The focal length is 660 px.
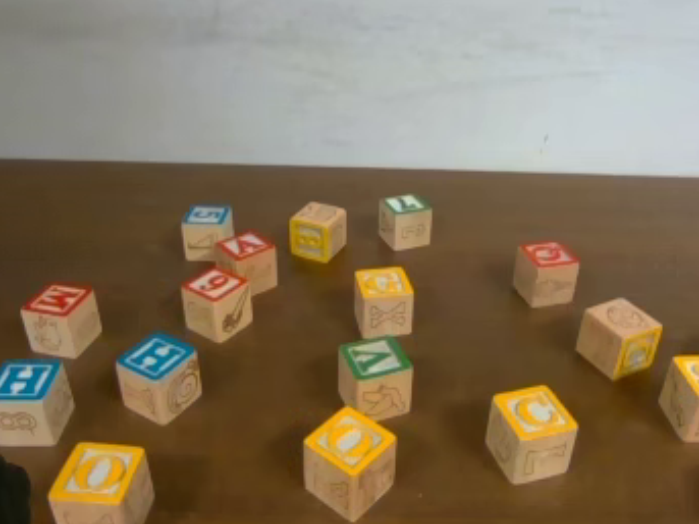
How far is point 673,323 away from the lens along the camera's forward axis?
16.43 inches

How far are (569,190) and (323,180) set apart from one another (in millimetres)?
219

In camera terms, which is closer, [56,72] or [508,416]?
[508,416]

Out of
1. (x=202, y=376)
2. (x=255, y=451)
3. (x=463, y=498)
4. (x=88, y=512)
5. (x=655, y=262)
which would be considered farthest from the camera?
(x=655, y=262)

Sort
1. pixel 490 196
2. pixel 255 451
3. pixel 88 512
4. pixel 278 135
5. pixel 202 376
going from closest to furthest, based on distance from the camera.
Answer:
1. pixel 88 512
2. pixel 255 451
3. pixel 202 376
4. pixel 490 196
5. pixel 278 135

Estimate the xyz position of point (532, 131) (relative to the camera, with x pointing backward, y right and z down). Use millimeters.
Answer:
(-597, 166, -118)

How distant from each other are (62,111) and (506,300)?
1.438 feet

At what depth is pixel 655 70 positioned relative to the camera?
563 millimetres

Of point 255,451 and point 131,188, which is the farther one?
point 131,188

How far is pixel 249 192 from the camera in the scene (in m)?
0.574

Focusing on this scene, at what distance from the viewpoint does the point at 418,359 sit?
38.6 centimetres

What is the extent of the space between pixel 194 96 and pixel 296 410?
13.87 inches

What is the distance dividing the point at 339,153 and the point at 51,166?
0.894ft

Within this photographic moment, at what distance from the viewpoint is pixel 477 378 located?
1.222ft

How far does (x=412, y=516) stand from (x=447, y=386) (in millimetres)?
88

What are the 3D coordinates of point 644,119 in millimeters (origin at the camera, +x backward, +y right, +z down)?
(-585, 264, -128)

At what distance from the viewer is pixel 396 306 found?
396mm

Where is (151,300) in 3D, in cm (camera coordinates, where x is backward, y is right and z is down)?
(-43.4, -12.9, 2.5)

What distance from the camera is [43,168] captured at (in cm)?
62.1

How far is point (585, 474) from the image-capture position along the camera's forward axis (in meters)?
0.315

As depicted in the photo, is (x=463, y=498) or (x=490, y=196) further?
(x=490, y=196)

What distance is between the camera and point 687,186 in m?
0.593

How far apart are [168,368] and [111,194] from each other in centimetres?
28.3
